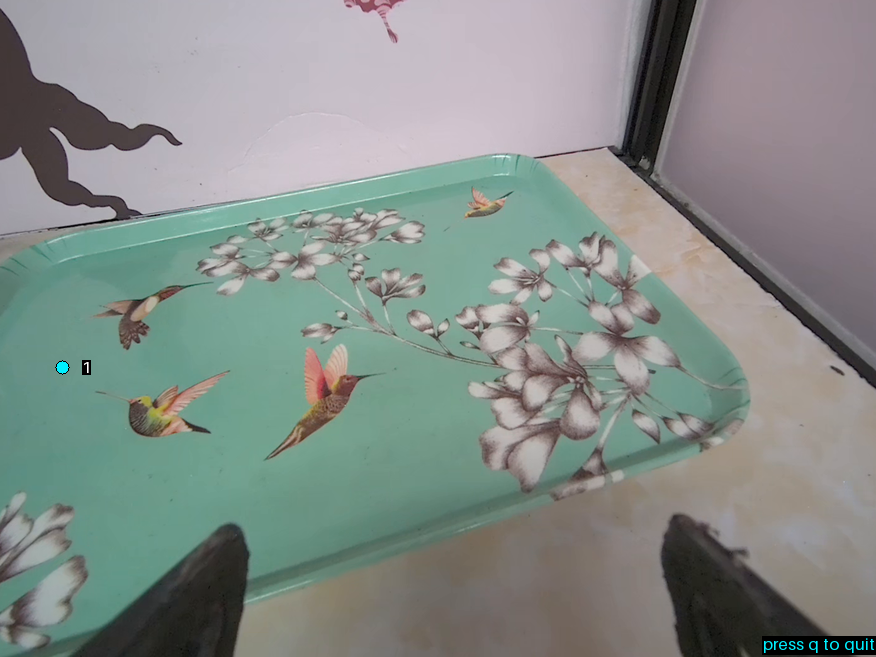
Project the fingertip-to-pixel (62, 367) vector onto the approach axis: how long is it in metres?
0.156

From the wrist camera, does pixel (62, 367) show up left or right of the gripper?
left

